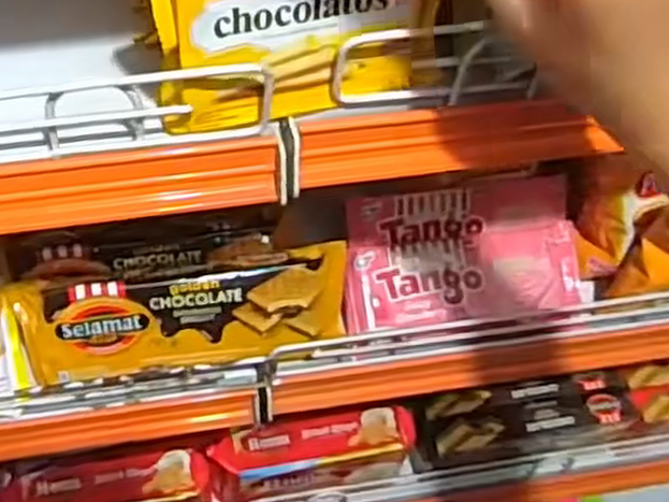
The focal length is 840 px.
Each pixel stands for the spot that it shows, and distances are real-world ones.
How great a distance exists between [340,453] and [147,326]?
29.4cm

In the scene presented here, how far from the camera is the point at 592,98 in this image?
1.130ft

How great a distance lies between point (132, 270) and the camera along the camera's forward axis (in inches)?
22.88

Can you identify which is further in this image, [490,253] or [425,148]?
[490,253]

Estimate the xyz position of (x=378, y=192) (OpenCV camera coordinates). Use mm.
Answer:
(30, -43, 633)

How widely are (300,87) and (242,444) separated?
0.461 meters

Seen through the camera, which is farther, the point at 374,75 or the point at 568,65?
the point at 374,75

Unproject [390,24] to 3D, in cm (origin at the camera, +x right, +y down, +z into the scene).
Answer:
(2.4, -10.3, 39.5)

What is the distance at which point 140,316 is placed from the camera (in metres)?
0.562

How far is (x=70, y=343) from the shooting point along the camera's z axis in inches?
21.89

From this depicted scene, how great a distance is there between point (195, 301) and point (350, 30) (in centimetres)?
24.2

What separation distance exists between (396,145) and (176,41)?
133 mm

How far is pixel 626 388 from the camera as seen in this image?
896 mm

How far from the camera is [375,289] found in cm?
63.2

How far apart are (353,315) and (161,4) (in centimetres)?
33.1

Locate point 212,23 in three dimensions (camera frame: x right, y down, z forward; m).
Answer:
(-0.054, -0.099, 0.364)

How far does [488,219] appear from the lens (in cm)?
65.9

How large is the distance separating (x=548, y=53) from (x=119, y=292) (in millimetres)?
325

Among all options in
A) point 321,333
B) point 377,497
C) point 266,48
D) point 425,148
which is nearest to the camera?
point 266,48

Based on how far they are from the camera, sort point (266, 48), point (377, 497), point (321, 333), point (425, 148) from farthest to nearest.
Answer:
point (377, 497), point (321, 333), point (425, 148), point (266, 48)

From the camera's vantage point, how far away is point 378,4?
38.9 cm

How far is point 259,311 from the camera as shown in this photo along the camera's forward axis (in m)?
0.577

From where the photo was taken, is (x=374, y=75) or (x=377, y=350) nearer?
(x=374, y=75)
